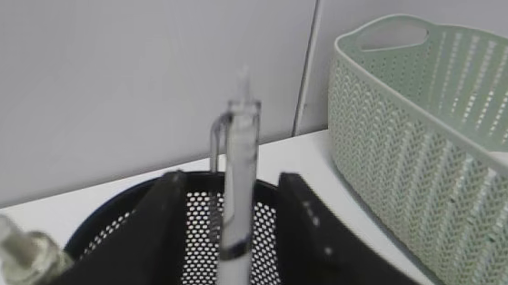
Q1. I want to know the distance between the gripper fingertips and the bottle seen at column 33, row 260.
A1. 4.9 centimetres

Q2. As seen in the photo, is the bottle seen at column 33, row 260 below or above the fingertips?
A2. below

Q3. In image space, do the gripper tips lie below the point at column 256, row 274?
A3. no

